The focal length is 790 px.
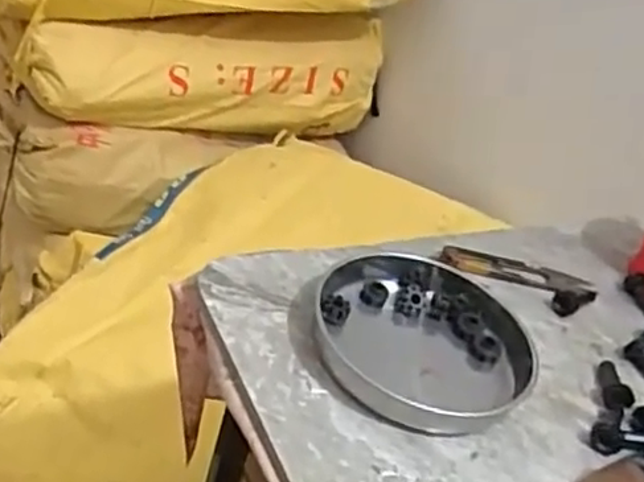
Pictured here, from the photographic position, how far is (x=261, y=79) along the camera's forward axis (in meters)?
1.314

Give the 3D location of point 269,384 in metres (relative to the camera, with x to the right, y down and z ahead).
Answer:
(-0.034, 0.089, 0.503)

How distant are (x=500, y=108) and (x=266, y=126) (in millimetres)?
387

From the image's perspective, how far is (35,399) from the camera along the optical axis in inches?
39.29

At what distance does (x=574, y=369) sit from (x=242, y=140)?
88.5 centimetres

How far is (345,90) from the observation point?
1447mm

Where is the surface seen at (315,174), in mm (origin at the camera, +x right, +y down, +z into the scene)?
(-12, -101, 1215)

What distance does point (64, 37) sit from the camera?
3.756 ft

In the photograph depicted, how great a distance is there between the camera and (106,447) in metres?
0.939

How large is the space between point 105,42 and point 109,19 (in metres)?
0.038

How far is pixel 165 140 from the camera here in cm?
126.5

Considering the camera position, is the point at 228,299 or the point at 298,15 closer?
the point at 228,299

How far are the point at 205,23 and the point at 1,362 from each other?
603mm

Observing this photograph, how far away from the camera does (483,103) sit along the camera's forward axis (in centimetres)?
135.2

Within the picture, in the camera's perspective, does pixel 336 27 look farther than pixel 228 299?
Yes

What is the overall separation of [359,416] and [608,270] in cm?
30.8

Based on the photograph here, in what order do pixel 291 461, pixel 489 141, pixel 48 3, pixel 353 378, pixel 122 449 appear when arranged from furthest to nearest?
pixel 489 141 → pixel 48 3 → pixel 122 449 → pixel 353 378 → pixel 291 461

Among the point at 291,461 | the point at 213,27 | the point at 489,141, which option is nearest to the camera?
the point at 291,461

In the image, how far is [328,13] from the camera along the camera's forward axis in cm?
127.5

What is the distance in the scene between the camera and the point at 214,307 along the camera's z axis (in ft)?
1.790

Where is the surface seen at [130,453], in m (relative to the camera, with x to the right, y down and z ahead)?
(-0.225, 0.249, 0.928)

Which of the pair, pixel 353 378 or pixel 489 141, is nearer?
pixel 353 378

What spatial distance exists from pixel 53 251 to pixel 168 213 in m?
0.200
